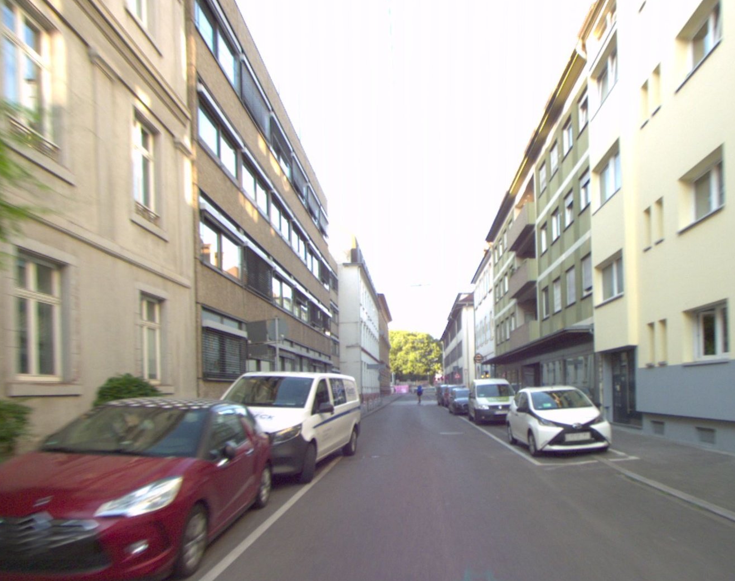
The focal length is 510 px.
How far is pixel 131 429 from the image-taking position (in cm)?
506

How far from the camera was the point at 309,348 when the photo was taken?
87.5 ft

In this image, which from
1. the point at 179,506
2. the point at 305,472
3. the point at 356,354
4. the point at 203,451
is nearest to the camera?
the point at 179,506

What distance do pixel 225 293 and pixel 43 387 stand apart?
759cm

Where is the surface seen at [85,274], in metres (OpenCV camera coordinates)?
(-4.70, -0.17, 9.27)

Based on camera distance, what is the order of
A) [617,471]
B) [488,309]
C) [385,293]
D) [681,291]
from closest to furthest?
[617,471] → [681,291] → [488,309] → [385,293]

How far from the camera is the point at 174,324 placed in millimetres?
12216

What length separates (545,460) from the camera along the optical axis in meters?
10.2

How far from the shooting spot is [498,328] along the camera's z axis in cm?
3666

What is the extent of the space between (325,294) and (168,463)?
27.6 m

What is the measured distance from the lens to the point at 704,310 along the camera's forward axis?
32.2ft

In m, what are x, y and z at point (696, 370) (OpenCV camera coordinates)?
(6.82, 1.62, 9.78)

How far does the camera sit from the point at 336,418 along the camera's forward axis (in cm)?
991

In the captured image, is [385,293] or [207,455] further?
[385,293]

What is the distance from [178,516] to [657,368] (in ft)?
37.6

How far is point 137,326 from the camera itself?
10.9m

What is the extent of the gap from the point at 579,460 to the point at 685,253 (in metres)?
5.00

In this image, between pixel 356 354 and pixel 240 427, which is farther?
pixel 356 354

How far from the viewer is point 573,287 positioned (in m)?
19.1

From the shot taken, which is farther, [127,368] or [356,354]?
[356,354]

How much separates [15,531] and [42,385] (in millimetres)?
5370

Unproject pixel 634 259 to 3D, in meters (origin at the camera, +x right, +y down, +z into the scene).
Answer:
(7.03, -0.79, 13.07)

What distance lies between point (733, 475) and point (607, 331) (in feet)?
23.9
